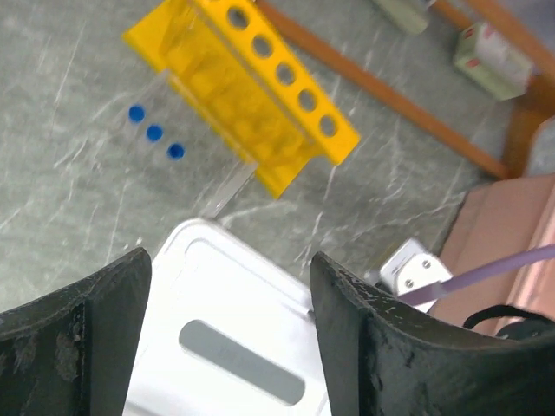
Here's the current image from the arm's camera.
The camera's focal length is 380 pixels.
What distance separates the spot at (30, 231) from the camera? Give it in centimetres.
~32.2 cm
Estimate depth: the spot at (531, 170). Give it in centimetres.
~67.2 cm
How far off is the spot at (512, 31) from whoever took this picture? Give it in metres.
~0.386 m
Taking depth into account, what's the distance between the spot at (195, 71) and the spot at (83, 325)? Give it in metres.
~0.347 m
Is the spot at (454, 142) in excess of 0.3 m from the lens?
yep
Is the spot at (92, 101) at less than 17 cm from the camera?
nope
